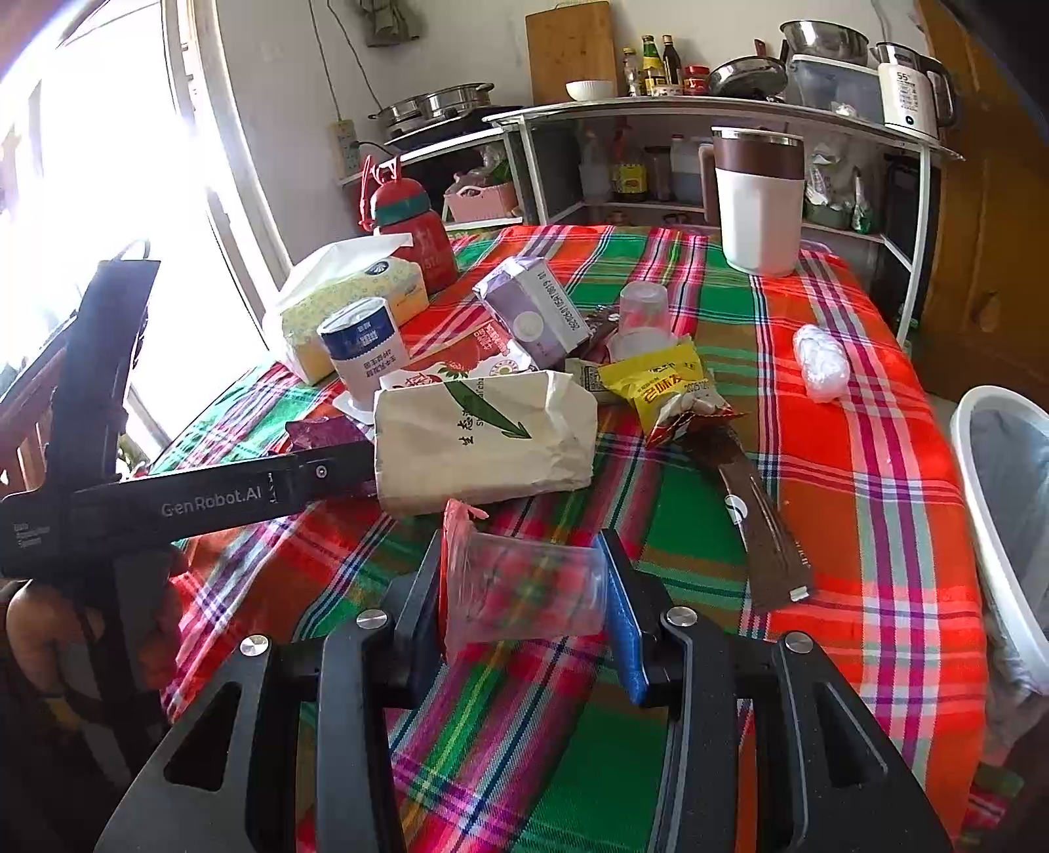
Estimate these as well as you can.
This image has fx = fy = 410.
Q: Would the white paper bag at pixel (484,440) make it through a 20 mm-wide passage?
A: No.
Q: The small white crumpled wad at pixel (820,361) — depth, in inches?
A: Roughly 6.3 in.
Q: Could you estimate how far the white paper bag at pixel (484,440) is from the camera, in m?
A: Roughly 0.158 m.
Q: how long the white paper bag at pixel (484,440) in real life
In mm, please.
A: Roughly 91 mm.
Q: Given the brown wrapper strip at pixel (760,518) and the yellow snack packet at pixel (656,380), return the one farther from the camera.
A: The yellow snack packet.
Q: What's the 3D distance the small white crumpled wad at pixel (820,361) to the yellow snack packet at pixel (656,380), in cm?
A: Roughly 9.3 cm.
